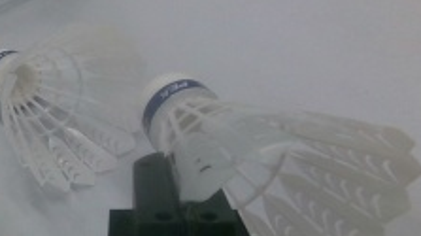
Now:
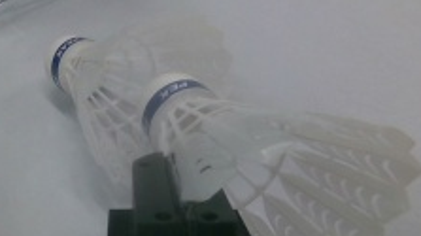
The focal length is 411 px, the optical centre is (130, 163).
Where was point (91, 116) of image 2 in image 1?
[23, 123]
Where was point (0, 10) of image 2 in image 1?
out of view
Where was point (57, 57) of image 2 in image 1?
out of view
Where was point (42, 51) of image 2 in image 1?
out of view
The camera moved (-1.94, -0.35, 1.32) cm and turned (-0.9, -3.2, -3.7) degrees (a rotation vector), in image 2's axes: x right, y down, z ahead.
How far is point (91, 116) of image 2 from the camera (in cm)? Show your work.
Match in image 1: (23, 123)
Lens distortion: small
Without the rotation = (23, 123) rotated by (0.9, 3.2, 3.7) degrees = (50, 111)
Disparity in x = 50 - 91 = -41 px
Pixels from centre = 50 - 130 = -80 px
Depth = (focal length * move right - pixels from centre * move ahead) / disparity = (411 * (-1.94) - (-80) * 1.32) / (-41) = (-797.34 - (-105.6)) / (-41) = -691.74 / (-41) = 16.9 cm
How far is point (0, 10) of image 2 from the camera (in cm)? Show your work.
Match in image 1: out of view, so can't triangulate
Depth: about 24.0 cm
